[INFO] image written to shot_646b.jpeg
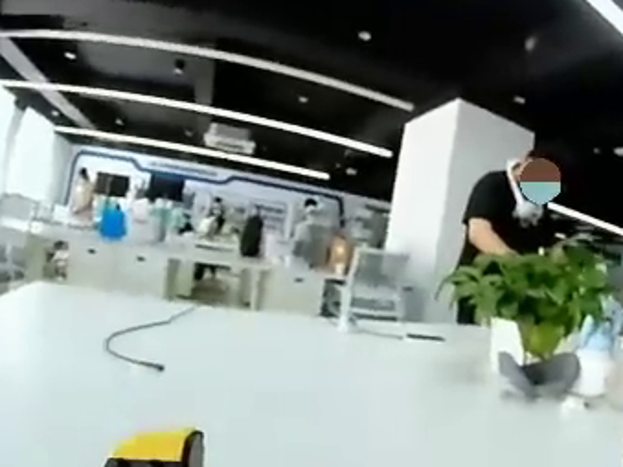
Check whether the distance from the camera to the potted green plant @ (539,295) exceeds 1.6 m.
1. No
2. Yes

1. No

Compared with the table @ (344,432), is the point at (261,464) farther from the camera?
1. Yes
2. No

2. No

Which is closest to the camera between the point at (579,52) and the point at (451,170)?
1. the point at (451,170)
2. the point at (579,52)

2. the point at (579,52)

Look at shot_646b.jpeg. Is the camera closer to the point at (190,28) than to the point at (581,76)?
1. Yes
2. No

2. No

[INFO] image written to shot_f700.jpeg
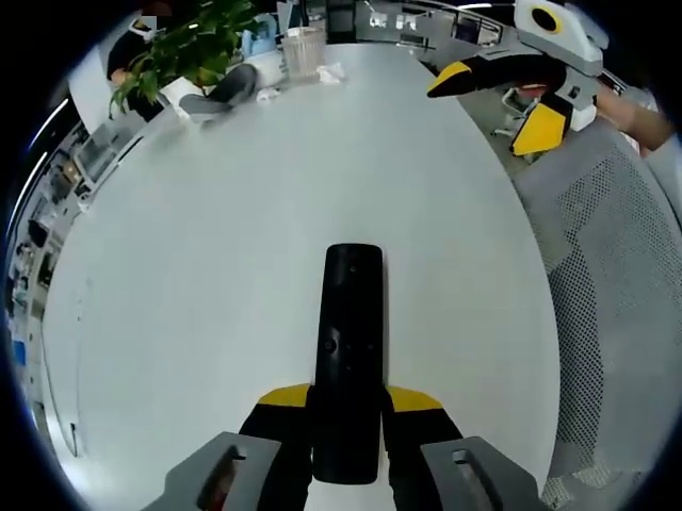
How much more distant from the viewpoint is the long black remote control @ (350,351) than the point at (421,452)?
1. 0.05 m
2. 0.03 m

1. 0.05 m

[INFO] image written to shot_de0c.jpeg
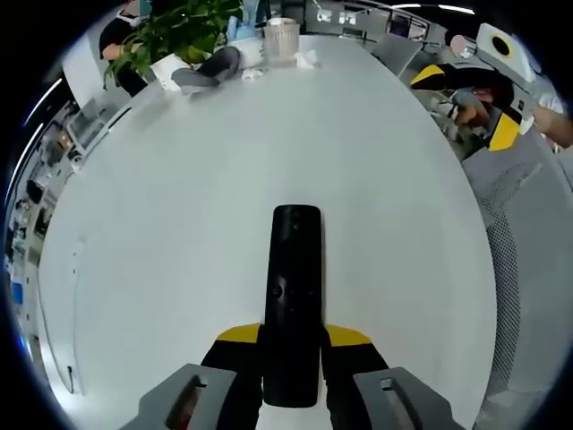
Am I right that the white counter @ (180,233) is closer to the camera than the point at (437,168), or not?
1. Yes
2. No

1. Yes

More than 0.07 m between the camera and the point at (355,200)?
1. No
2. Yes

2. Yes

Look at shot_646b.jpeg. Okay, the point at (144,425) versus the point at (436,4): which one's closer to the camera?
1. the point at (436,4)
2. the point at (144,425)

2. the point at (144,425)

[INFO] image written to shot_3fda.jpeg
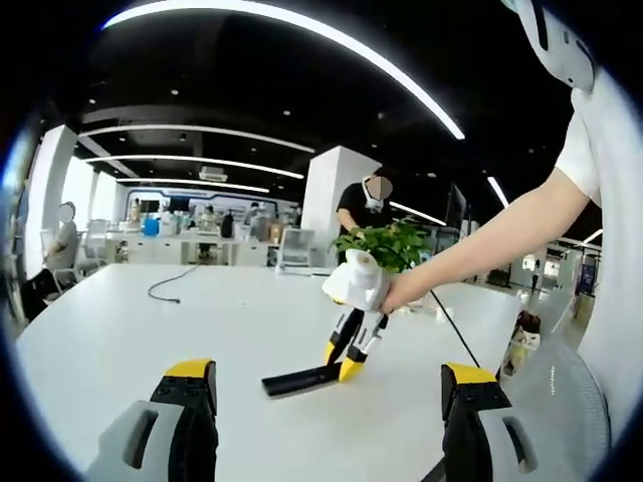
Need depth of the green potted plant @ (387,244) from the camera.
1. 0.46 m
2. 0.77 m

2. 0.77 m

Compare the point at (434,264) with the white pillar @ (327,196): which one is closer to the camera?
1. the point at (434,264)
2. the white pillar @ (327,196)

1. the point at (434,264)

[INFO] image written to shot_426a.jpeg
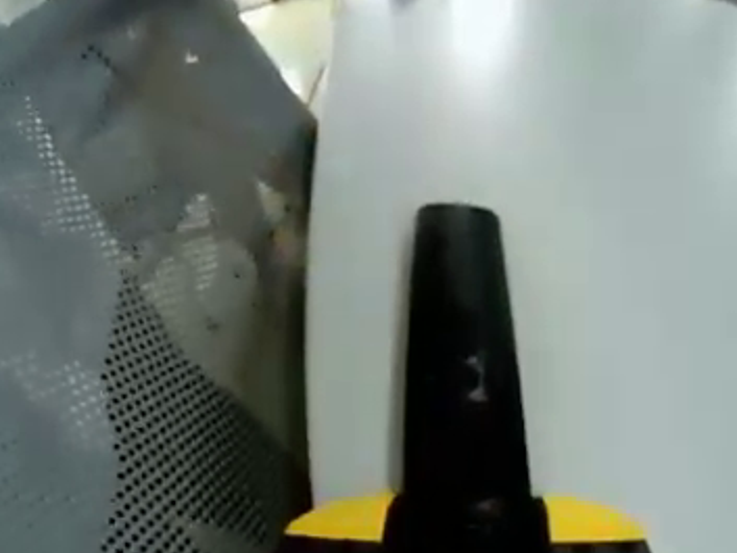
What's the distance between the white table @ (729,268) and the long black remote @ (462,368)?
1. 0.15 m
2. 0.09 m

1. 0.15 m

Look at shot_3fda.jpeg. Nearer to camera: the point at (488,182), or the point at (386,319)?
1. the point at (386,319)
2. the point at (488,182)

1. the point at (386,319)

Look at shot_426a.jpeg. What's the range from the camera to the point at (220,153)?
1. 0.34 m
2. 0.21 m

2. 0.21 m

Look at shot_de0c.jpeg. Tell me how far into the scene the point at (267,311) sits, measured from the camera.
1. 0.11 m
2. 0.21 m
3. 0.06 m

1. 0.11 m

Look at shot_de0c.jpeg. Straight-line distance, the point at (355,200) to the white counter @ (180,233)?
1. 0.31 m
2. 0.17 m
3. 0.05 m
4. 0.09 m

2. 0.17 m

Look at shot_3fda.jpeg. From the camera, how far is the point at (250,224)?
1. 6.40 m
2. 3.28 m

2. 3.28 m

